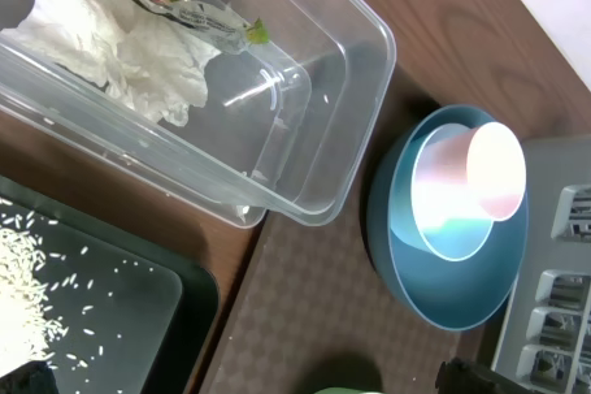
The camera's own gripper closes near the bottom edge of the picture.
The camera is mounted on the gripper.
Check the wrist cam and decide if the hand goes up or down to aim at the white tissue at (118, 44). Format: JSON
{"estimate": "up"}
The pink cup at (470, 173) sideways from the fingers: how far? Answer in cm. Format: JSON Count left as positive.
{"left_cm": -16.8}
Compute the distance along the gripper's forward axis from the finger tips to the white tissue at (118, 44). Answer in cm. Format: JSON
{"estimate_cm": 18.9}
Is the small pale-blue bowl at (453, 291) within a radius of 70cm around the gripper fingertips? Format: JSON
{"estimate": true}
